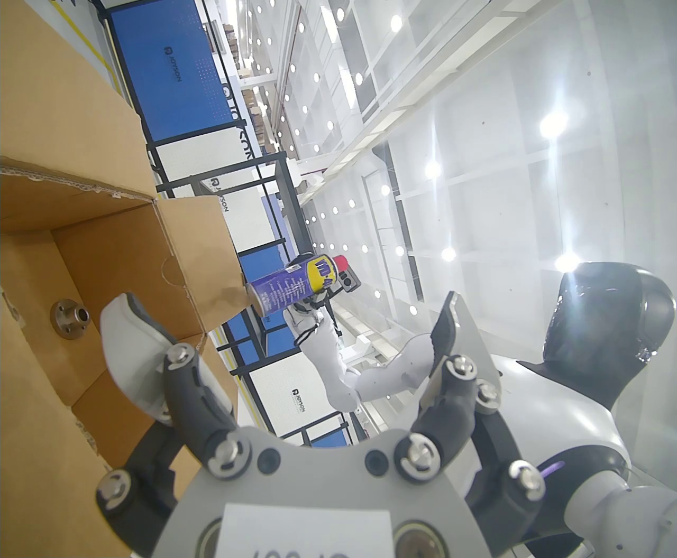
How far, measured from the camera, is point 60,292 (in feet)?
1.069

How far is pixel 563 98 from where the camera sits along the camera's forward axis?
289.2cm

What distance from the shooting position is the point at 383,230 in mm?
6573

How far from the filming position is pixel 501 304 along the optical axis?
441.1 centimetres

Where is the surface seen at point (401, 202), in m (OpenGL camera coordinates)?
(1.829, 1.896, -5.882)

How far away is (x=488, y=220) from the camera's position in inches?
166.85

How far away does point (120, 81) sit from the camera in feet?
7.805

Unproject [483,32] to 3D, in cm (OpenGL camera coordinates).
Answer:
(218.2, 343.3, -313.6)

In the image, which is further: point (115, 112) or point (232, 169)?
point (232, 169)

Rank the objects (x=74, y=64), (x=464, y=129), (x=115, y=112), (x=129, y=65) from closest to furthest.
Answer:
(x=74, y=64) → (x=115, y=112) → (x=129, y=65) → (x=464, y=129)

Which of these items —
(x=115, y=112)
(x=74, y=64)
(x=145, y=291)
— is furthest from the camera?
(x=145, y=291)

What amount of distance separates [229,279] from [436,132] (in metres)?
5.481

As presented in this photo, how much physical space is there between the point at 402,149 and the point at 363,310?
461.4 cm

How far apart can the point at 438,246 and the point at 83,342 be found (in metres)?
5.752

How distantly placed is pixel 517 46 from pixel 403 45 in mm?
1919

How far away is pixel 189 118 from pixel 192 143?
0.254 metres

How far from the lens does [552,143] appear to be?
3184 millimetres

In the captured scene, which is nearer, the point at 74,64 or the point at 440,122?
the point at 74,64

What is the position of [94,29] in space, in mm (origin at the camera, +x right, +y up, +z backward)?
(-2108, 2349, -1994)

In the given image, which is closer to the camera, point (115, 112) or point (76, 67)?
point (76, 67)

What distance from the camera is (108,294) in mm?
377

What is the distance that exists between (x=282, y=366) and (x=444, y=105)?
513.0 centimetres

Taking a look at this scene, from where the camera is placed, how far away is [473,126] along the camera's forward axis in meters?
4.024
